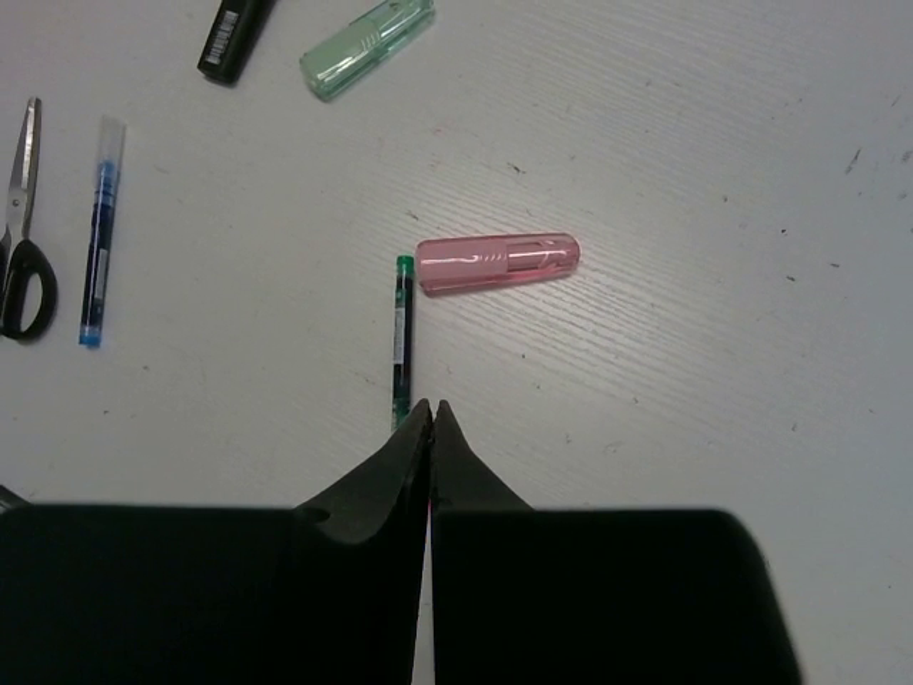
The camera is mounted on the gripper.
I wonder which is closer to the gripper fingertips, the slim green pen @ x=404, y=263 or the blue pen @ x=111, y=129.
The slim green pen
I wonder which is closer to the gripper fingertips, the pink highlighter @ x=454, y=264 or the scissors.
The pink highlighter
Is the pale green highlighter @ x=344, y=57 still farther away than 7 inches along the line the tool tip is pointing? True or false?
True
Would you say the pale green highlighter @ x=344, y=57 is left or right of the gripper?
Left
